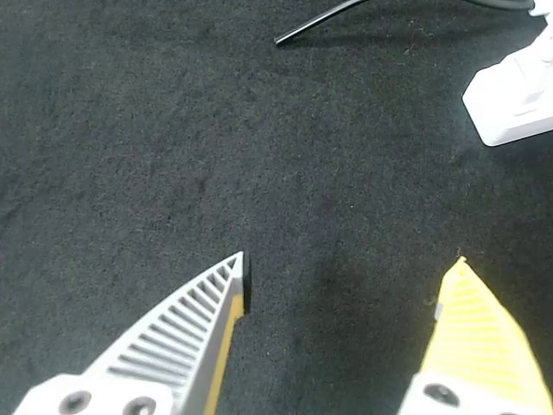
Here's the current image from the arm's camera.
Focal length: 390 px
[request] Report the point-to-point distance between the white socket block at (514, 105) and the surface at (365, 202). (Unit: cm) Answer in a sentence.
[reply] I'd say 6.8 centimeters.
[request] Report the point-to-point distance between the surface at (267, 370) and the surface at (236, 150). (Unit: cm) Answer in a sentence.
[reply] I'd say 9.7 centimeters.
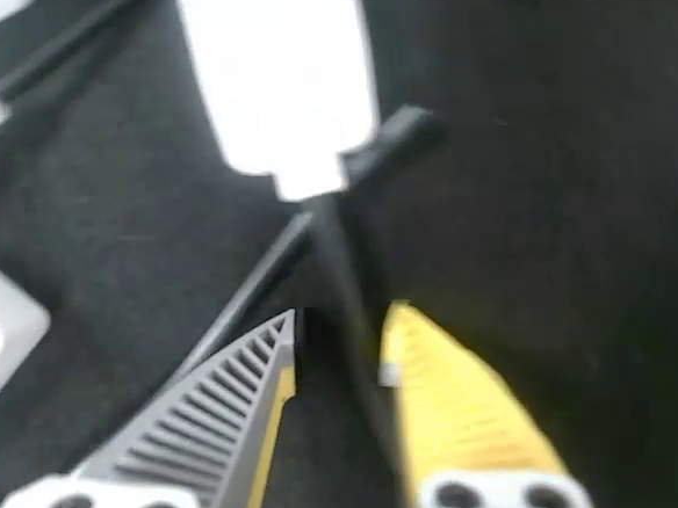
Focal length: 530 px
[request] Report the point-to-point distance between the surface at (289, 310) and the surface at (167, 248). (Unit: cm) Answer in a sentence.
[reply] I'd say 2.9 centimeters.
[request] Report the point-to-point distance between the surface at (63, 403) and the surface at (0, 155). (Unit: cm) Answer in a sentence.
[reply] I'd say 5.4 centimeters.
